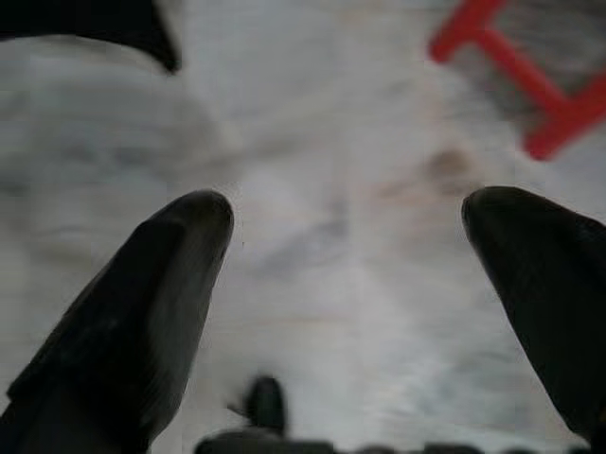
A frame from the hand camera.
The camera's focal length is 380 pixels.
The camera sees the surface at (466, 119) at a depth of 81.6 cm.
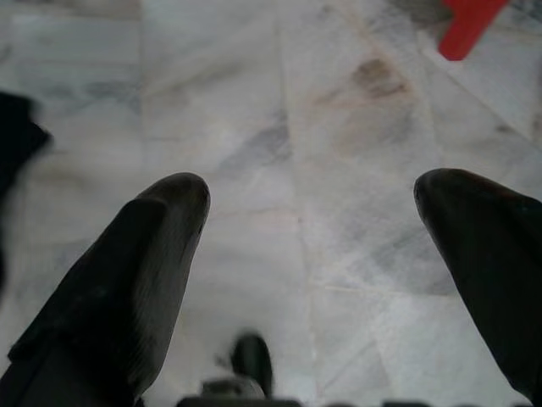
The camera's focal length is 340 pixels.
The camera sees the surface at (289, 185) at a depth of 72.8 cm.
